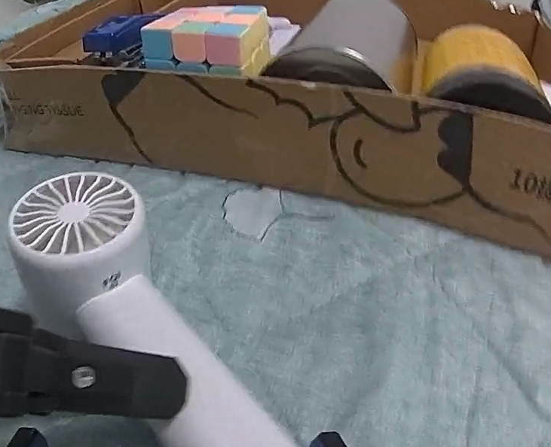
Could you check if the surface at [299, 254] is closer to the camera than 50 cm?
yes

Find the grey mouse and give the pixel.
I can't see the grey mouse here.

Point to the cube, then give the depth in centimetres.
[207, 40], 21.6 cm

how far away is the fan @ [128, 333] from the surface at [217, 296]
[centimetres] Answer in a sentence.
That's roughly 6.0 cm.

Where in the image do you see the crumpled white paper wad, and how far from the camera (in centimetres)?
I don't see the crumpled white paper wad anywhere in the frame.

